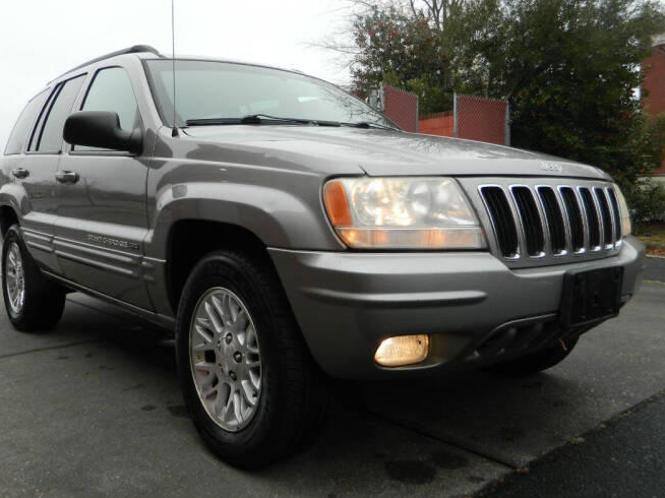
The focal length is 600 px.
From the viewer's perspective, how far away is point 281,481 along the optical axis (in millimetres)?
2171

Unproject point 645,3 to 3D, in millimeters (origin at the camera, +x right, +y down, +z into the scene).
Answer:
(5574, -4378, 10683)

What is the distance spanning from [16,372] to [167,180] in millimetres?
1707

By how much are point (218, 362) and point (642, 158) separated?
1128 cm

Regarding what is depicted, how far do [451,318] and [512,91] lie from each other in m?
10.7

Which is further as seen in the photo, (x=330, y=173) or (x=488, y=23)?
(x=488, y=23)

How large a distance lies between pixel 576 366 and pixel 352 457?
5.73 feet

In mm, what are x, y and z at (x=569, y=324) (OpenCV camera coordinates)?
(832, 265, 2122)

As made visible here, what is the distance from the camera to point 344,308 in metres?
1.84

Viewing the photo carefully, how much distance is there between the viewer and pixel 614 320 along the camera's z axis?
4.61 meters

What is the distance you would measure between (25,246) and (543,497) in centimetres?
359

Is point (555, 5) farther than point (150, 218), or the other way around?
point (555, 5)

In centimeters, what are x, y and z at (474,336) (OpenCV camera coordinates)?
(45, 28, 192)

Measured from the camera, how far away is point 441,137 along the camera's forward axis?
9.96 ft

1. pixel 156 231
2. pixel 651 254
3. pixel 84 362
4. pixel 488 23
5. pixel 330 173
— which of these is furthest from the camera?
pixel 488 23

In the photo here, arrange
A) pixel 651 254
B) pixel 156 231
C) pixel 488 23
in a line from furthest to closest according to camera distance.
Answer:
pixel 488 23
pixel 651 254
pixel 156 231

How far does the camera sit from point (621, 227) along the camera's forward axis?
266 centimetres

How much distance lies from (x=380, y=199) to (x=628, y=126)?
35.4 feet

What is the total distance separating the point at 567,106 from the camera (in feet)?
36.0

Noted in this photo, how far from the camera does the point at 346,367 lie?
1.93 m

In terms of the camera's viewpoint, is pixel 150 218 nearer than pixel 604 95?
Yes

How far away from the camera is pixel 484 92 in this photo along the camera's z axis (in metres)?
12.3

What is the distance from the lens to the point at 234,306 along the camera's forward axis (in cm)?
228
